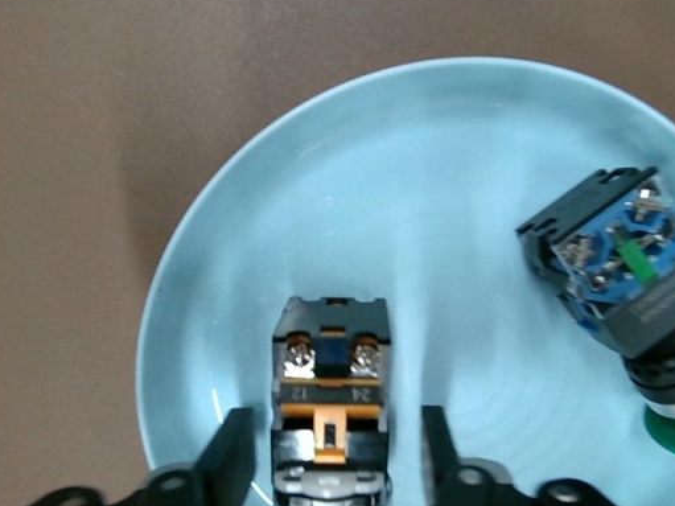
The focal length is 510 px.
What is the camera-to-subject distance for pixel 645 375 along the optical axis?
138 mm

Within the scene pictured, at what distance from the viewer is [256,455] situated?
16.6cm

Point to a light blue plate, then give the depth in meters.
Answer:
(445, 168), 0.148 meters

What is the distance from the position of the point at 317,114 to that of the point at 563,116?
6.8 centimetres

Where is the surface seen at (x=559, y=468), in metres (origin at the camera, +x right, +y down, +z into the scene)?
(0.075, 0.072, 0.168)

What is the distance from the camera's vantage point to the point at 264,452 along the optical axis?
168 mm

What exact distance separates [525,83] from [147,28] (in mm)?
106

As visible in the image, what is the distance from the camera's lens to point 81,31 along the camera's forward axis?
0.146 m

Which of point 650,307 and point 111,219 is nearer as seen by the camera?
point 650,307

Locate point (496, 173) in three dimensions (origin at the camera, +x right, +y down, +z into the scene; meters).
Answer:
(0.047, -0.023, 0.148)

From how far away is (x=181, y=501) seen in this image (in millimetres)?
113

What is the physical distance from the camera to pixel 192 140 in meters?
0.152

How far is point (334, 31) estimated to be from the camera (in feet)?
0.473

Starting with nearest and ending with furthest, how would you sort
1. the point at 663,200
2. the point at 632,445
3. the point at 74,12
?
the point at 663,200 → the point at 74,12 → the point at 632,445

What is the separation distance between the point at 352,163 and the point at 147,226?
0.212 ft

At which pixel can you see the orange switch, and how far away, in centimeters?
[330,412], 12.9 centimeters

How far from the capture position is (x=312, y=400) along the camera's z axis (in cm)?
12.9

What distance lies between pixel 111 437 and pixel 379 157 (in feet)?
0.411
